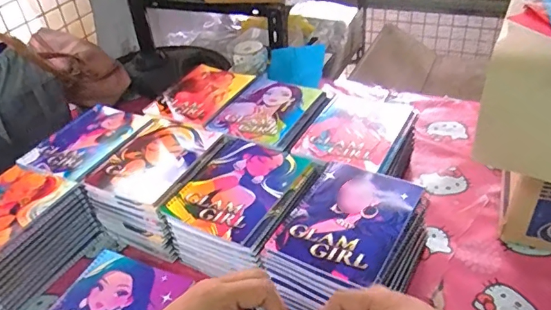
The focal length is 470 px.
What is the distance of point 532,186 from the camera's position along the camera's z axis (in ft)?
2.130

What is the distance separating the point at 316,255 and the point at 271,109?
14.38 inches

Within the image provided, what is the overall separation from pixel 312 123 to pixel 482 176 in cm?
31.6

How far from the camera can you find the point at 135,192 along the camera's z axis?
0.735 meters

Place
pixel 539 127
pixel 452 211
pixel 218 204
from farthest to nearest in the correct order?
pixel 452 211 > pixel 218 204 > pixel 539 127

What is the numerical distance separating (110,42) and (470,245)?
1.094 metres

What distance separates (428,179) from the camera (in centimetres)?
84.6

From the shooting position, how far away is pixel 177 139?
32.78 inches

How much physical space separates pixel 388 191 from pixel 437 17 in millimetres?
1405

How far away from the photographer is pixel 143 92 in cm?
118.6

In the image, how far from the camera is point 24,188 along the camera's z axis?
750 mm

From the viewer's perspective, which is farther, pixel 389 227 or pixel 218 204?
pixel 218 204

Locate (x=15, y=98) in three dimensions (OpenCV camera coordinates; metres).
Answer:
(-0.498, -0.108, 0.896)

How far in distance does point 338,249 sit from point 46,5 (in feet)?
3.263

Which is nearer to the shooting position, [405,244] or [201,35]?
[405,244]

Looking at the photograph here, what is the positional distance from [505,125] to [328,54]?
3.106 ft

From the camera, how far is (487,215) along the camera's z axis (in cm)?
77.1

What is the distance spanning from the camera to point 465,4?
69.85 inches

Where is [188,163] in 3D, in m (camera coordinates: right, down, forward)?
(-0.144, 0.013, 0.775)

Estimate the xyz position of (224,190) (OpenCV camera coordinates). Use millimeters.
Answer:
(-77, 54, 706)

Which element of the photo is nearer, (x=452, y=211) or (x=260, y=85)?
(x=452, y=211)

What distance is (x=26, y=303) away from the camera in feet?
2.303

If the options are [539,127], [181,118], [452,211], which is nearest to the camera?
[539,127]
